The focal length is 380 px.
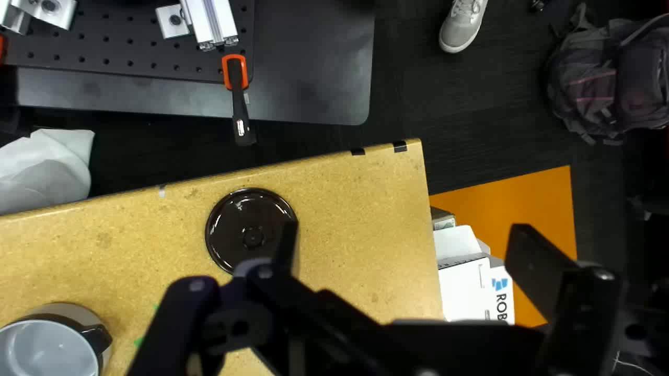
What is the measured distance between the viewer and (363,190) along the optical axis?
1.760 feet

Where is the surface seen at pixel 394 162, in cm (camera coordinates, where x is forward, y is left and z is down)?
(54.1, -8.5, -3.9)

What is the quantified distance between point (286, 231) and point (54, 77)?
0.47 metres

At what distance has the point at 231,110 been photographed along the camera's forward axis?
0.51m

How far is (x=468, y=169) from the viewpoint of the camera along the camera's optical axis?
1475 mm

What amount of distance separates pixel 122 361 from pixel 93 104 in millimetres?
331

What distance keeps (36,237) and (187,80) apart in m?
0.26

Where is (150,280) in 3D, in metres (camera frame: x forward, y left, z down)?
(0.495, 0.236, 0.118)

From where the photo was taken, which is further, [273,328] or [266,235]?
[266,235]

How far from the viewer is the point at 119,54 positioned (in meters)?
0.47

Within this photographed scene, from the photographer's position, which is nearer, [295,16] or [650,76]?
[295,16]

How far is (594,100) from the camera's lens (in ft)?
4.34

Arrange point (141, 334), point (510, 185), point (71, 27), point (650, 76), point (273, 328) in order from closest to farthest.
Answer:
point (273, 328) < point (71, 27) < point (141, 334) < point (650, 76) < point (510, 185)

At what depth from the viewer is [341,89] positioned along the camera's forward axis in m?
0.54

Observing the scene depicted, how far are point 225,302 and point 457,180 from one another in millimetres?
1452

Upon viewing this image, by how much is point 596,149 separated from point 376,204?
4.833ft

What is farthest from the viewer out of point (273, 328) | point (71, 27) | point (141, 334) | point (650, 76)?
point (650, 76)

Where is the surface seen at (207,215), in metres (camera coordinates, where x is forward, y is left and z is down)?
(0.499, 0.165, 0.034)

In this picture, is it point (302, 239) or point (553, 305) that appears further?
point (302, 239)

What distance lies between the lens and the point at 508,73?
146.6 centimetres

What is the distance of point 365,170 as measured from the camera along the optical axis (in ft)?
1.75

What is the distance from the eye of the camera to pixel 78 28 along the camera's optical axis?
0.46 metres

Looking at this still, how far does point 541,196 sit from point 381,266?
1.24 metres
